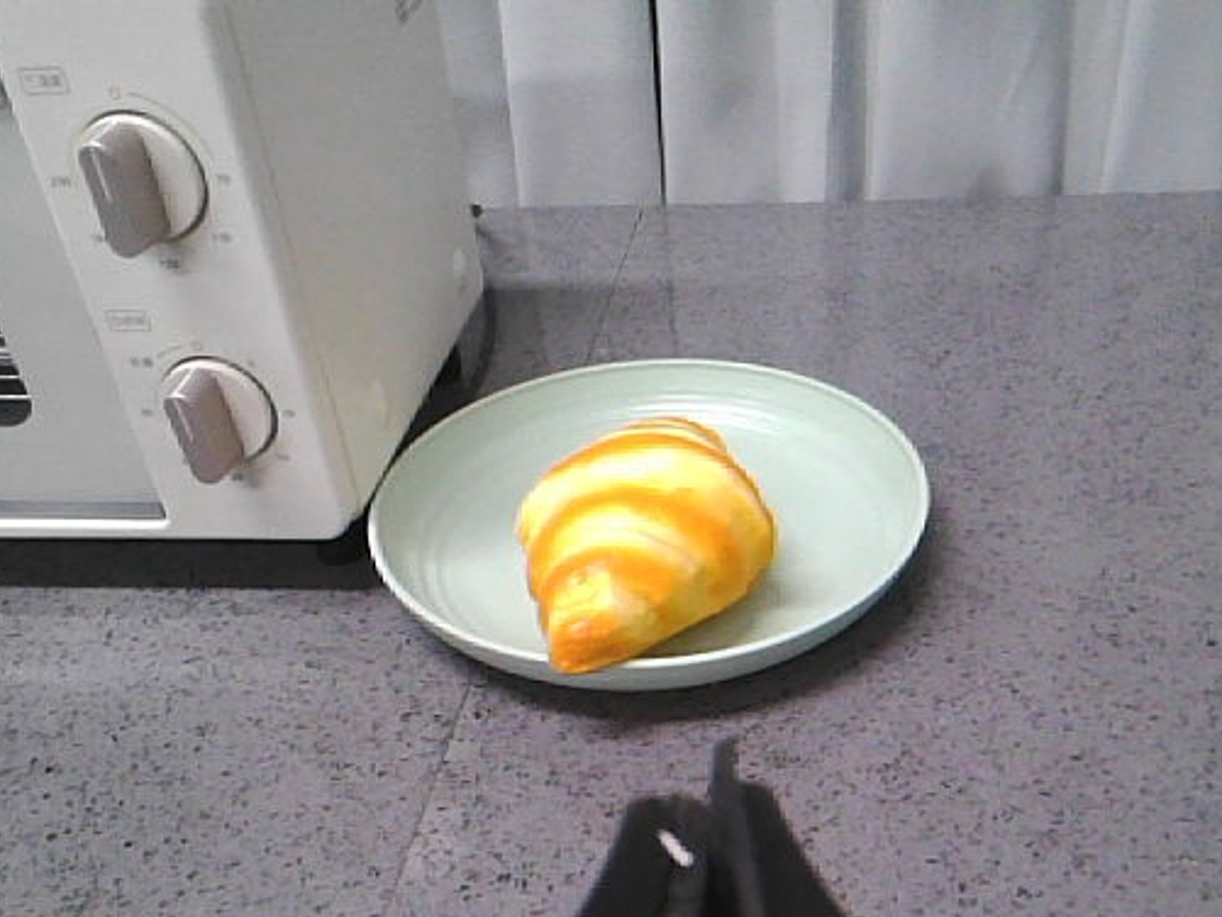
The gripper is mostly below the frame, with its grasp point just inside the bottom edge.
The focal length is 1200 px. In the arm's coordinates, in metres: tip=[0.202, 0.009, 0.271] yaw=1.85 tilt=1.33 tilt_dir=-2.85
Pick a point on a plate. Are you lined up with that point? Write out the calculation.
Plate: pixel (847, 467)
Going straight down, the gripper lands: below the image
Gap right in the image ≈ 0.048 m
Gap up in the image ≈ 0.316 m
Image right, in the arm's axes = (cos(yaw), sin(yaw)) = (cos(1.85), sin(1.85)) = (-0.276, 0.961)
Image up, in the arm's axes = (-sin(yaw), cos(yaw)) = (-0.961, -0.276)
Move = gap right × image right + gap up × image up = 0.048 × (-0.276, 0.961) + 0.316 × (-0.961, -0.276) = (-0.317, -0.041) m
Target = tip + move = (0.202, 0.009) + (-0.317, -0.041) = (-0.115, -0.032) m
Distance to move = √((-0.317)² + (-0.041)²) = 0.320 m
Lined up (within 0.02 m)? 0.320 ≥ 0.02, so no
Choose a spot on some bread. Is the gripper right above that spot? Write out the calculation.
Bread: pixel (642, 545)
Going straight down, the gripper lands: below the image
Gap right in the image ≈ -0.022 m
Gap up in the image ≈ 0.212 m
Image right, in the arm's axes = (cos(yaw), sin(yaw)) = (cos(1.85), sin(1.85)) = (-0.276, 0.961)
Image up, in the arm's axes = (-sin(yaw), cos(yaw)) = (-0.961, -0.276)
Move = gap right × image right + gap up × image up = -0.022 × (-0.276, 0.961) + 0.212 × (-0.961, -0.276) = (-0.198, -0.080) m
Target = tip + move = (0.202, 0.009) + (-0.198, -0.080) = (0.004, -0.071) m
Distance to move = √((-0.198)² + (-0.080)²) = 0.214 m
Lined up (within 0.02 m)? 0.214 ≥ 0.02, so no
